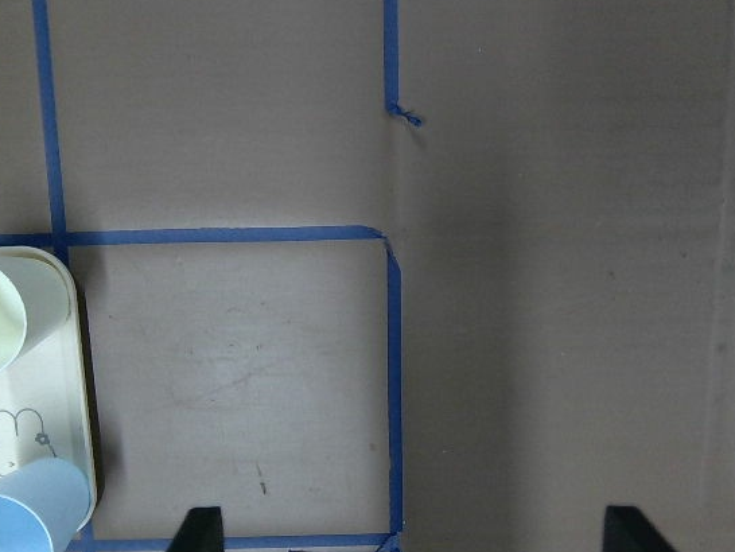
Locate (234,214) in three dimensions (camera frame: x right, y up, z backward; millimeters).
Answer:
(-95, 44, -452)

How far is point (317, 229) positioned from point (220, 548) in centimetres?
32.6

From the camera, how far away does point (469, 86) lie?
0.44 m

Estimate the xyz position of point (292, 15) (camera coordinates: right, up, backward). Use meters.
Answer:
(-0.051, 0.179, -0.435)

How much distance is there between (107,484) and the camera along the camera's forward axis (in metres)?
0.48

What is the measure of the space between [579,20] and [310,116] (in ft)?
0.65

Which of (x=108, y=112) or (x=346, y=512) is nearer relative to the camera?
(x=108, y=112)

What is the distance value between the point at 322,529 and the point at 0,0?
446 mm

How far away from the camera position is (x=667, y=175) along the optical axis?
0.45m

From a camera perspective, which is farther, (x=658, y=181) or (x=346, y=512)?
(x=346, y=512)

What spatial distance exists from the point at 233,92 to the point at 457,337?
238 mm

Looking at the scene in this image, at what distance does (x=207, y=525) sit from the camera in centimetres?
13.2

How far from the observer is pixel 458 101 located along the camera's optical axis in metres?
0.44

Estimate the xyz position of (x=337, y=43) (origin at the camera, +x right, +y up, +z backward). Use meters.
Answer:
(-0.021, 0.161, -0.438)

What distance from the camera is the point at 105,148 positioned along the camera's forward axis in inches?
17.56

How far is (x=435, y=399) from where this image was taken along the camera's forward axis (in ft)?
1.54

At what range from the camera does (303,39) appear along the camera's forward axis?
0.44 m

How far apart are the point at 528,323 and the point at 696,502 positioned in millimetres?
199

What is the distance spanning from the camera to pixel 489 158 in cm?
44.8

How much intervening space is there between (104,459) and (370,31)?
373 mm
